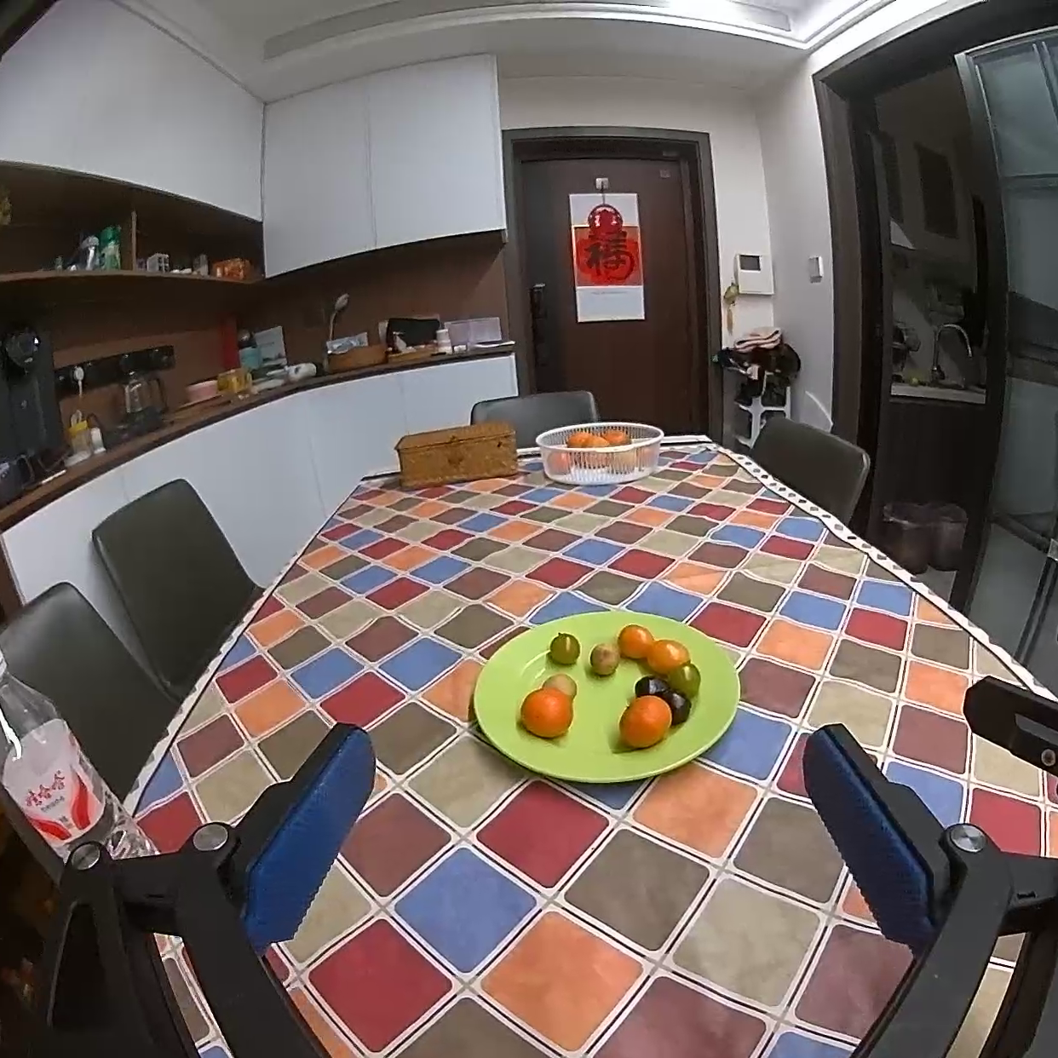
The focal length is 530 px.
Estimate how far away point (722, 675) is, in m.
0.43
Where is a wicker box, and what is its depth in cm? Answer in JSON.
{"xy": [457, 454], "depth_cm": 104.2}
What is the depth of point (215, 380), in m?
1.46
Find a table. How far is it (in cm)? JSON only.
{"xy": [510, 929], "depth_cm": 25.2}
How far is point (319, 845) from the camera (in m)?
0.08
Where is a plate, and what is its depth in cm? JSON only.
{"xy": [587, 763], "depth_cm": 35.4}
